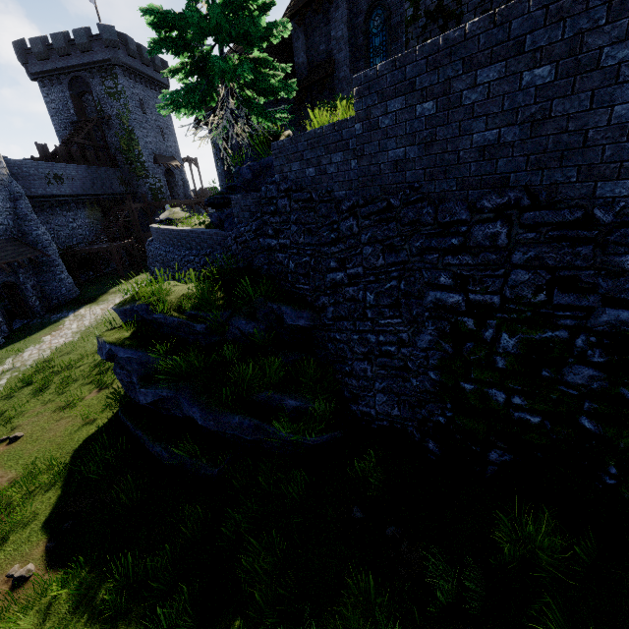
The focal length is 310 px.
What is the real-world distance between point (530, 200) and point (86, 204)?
37857 millimetres

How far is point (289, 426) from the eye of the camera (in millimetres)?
6508

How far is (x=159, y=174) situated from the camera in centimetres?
3988

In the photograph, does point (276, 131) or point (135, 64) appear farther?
point (135, 64)

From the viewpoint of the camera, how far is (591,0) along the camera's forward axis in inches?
128

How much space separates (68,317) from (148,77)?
113ft

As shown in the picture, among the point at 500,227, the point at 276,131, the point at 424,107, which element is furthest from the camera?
the point at 276,131

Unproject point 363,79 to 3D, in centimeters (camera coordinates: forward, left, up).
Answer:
(553, -86, 414)

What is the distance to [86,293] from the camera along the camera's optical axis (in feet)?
79.9

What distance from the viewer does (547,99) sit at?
375 cm

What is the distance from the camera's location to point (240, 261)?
10844 millimetres

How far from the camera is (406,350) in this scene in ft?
19.7

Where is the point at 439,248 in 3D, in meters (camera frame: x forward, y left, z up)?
(5.18, -2.07, 1.09)

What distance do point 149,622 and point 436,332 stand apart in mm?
6543

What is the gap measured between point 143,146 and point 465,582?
46051mm

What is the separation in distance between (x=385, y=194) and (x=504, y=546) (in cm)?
564

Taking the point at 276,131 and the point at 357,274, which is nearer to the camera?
the point at 357,274

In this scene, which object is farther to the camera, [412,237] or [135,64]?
[135,64]

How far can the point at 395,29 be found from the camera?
12164 millimetres

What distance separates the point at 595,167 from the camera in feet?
11.9

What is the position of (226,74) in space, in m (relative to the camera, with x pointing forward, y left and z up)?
(9.71, 2.72, 7.42)

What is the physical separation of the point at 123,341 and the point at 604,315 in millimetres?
9755

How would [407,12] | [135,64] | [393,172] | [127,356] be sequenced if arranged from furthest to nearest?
[135,64], [407,12], [127,356], [393,172]
